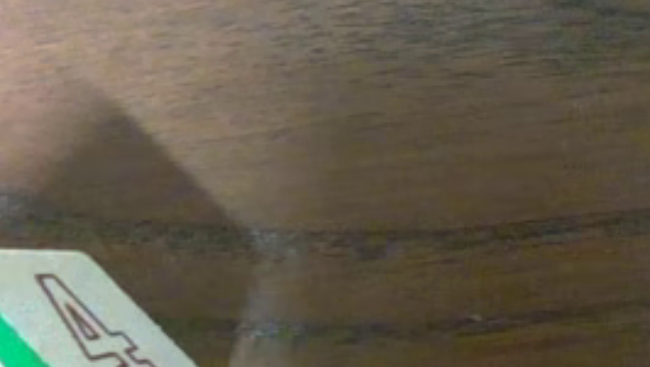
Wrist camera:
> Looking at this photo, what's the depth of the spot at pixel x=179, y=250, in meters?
Approx. 0.116 m.
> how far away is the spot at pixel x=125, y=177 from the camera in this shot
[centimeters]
Approx. 11.9 cm.
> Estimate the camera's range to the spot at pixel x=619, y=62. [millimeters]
Approx. 106 mm.
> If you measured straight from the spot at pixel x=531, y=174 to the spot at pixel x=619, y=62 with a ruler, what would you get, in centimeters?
Approx. 2.0 cm.
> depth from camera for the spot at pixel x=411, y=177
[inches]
Approx. 4.3 in.
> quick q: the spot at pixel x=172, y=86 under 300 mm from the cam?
Yes.
